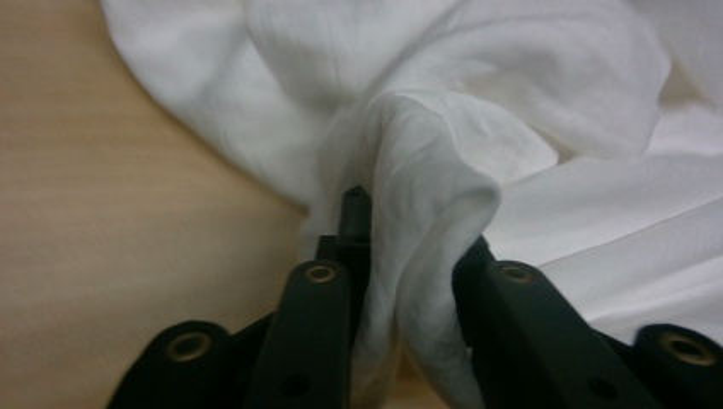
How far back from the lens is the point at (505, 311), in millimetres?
Roughly 63 millimetres
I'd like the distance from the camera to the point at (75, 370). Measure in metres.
Roughly 0.111 metres
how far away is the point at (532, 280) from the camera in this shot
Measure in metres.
Roughly 0.072 metres
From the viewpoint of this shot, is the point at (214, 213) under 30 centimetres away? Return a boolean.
True
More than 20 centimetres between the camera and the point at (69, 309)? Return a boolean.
False
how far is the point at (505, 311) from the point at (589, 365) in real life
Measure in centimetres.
Roughly 1.4 centimetres
